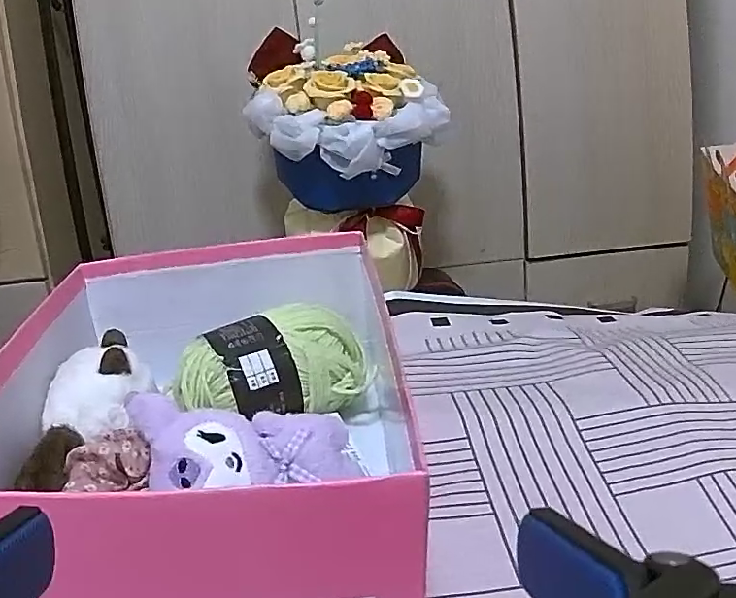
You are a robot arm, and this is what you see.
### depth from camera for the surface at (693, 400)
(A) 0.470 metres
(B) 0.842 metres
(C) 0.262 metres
A

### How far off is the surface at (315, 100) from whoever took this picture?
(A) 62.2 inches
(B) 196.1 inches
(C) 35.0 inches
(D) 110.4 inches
C

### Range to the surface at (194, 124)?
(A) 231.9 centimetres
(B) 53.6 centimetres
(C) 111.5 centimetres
C

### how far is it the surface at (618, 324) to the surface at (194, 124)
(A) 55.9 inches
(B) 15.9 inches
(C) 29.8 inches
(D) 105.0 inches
C

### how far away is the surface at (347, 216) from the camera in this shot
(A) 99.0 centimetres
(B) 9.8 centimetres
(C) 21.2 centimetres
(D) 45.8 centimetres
A

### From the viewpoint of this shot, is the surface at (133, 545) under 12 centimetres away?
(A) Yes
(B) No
B

